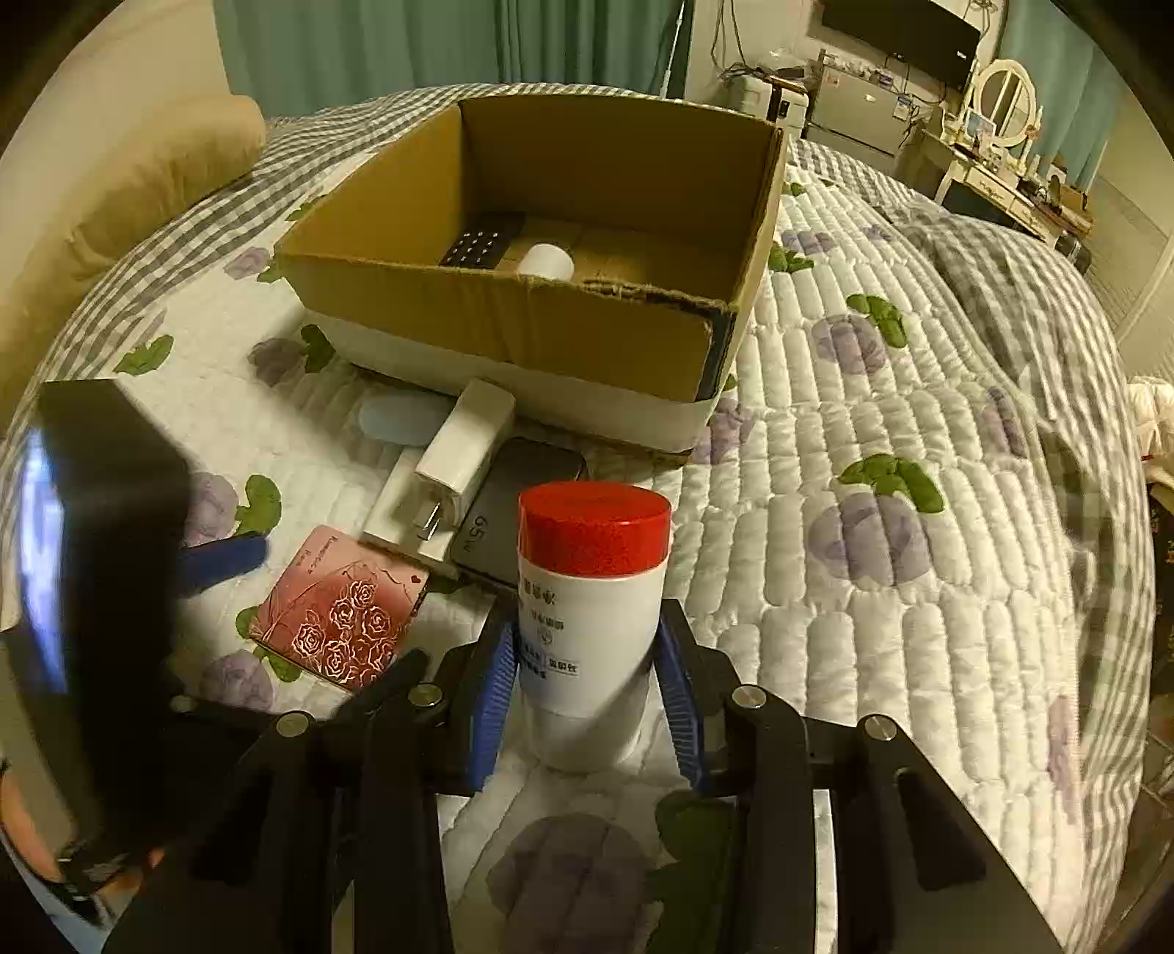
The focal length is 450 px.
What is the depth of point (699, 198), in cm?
24.7
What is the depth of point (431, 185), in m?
0.245
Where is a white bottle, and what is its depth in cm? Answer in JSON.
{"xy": [593, 541], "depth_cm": 8.7}
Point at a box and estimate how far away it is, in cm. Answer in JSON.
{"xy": [658, 197], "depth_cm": 25.8}
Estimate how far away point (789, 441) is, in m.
0.204
